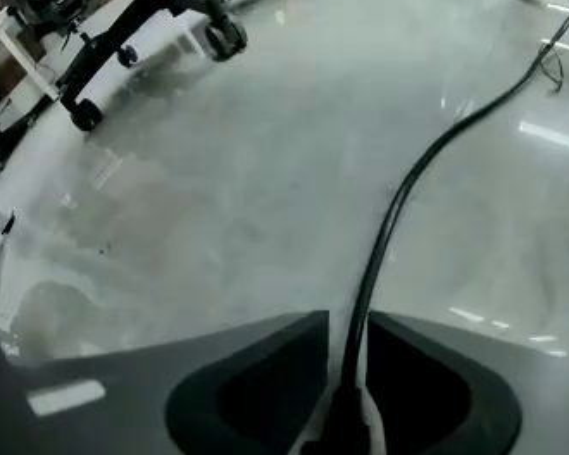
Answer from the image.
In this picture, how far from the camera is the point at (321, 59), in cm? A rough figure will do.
25

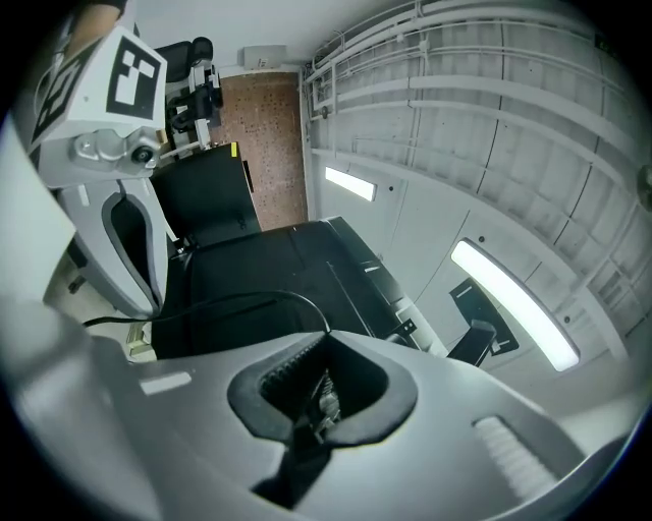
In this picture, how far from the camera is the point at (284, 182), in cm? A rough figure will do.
310

